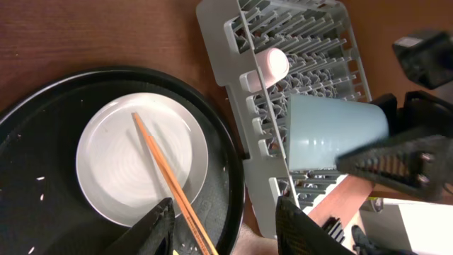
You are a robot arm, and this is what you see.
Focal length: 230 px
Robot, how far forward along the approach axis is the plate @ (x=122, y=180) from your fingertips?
177 millimeters.
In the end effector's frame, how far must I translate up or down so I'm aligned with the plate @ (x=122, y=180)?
Down by 130 millimeters.
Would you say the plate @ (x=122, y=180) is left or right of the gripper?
Left.
